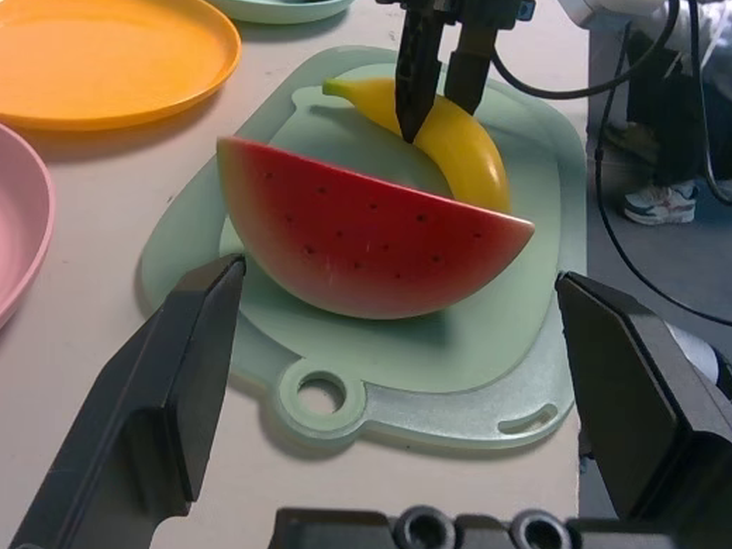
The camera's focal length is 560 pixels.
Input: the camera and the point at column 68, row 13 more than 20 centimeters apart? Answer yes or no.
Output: yes
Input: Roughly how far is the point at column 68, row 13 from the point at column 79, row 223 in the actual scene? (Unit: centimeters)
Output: approx. 22.7 centimeters
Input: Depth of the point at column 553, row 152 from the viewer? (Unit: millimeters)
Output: approx. 384 millimeters
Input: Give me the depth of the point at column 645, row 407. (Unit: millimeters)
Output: approx. 90 millimeters
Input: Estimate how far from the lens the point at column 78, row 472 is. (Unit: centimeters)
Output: approx. 7.1 centimeters
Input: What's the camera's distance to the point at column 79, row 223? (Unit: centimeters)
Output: approx. 25.6 centimeters
